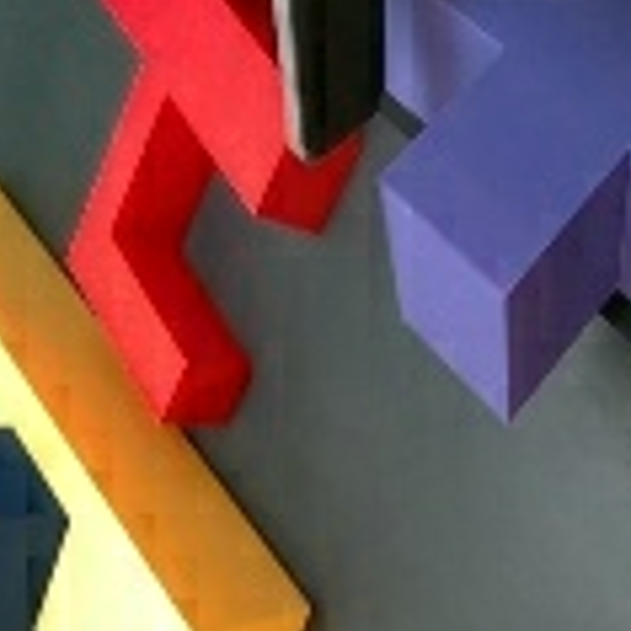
Input: Give the depth of the spot at (141, 243) relative to the camera.
A: 0.311 m
B: 0.086 m
C: 0.203 m
D: 0.132 m
Output: A
Input: i need the depth for the spot at (13, 617)
A: 0.274 m
B: 0.418 m
Output: A
Input: Can you tell how far the spot at (323, 430) is from the camera?
A: 0.180 m
B: 0.116 m
C: 0.278 m
Output: C
Input: Would you say the spot at (227, 195) is behind the spot at (179, 612), depth-wise, from the camera's view?
A: No
B: Yes
Output: B
Input: How far from the camera would you say the spot at (200, 157) is?
A: 0.579 m
B: 0.311 m
Output: B
